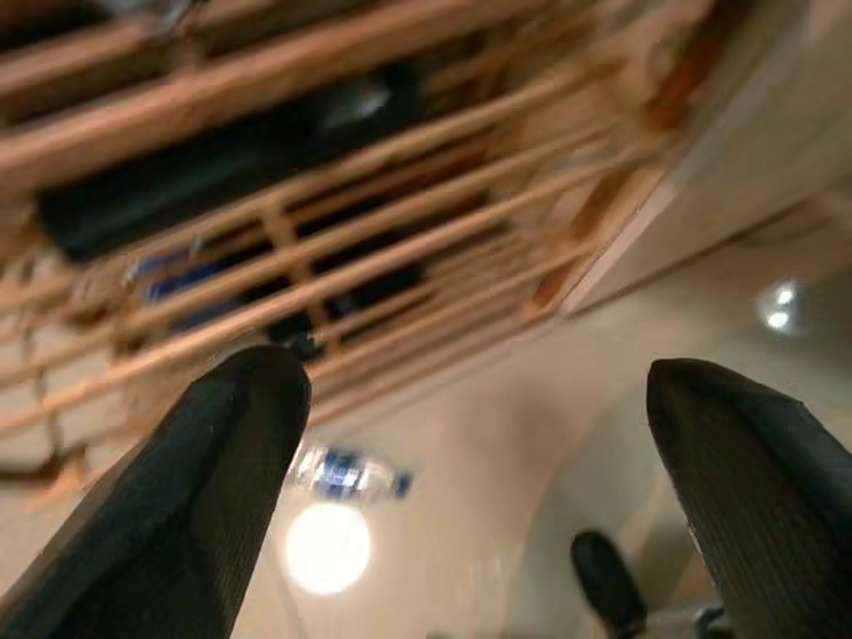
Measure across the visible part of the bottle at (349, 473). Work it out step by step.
Physical size ≈ 6.5 cm
Endpoints: (344, 499), (354, 451)
Apparent size = √((354 − 344)² + (499 − 451)²) = 49 px
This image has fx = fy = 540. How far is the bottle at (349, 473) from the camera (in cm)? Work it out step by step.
Depth = focal length × physical size ÷ apparent size = 540 × 6.5 ÷ 49 = 71.6 cm
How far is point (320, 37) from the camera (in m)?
0.198
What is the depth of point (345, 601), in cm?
70.2
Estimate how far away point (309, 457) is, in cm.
74.7
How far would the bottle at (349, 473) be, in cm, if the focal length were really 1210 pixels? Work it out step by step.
Depth = focal length × physical size ÷ apparent size = 1210 × 6.5 ÷ 49 = 160.5 cm
